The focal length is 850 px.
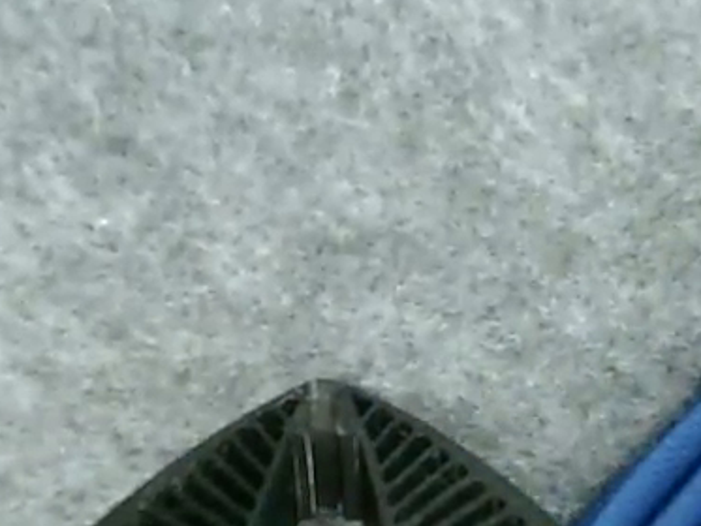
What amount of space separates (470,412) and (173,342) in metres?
0.043

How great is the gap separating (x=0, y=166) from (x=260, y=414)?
1.89 inches

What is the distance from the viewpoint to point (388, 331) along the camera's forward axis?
11.9 cm

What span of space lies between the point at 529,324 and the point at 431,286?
15 mm

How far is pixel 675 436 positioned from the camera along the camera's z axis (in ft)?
0.387

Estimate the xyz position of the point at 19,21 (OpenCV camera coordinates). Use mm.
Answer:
(-43, -31, 113)

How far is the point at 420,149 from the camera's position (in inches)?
4.51

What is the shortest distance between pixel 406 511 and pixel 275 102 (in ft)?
0.180

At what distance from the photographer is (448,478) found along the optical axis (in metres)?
0.101

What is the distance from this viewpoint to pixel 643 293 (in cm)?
11.7

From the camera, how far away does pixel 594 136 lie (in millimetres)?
114

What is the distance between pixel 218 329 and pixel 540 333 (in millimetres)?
45

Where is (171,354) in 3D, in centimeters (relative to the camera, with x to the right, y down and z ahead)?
(-2.5, 1.3, 12.0)

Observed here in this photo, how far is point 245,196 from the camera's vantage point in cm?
11.6

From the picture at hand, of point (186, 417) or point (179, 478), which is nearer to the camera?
point (179, 478)

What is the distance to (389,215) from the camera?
0.381ft

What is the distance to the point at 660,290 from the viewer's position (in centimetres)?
11.7

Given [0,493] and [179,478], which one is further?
[0,493]

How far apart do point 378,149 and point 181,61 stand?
0.028 metres

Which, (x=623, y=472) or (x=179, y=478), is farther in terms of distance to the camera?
(x=623, y=472)

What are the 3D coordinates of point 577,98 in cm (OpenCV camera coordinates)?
(3.0, -2.2, 11.3)
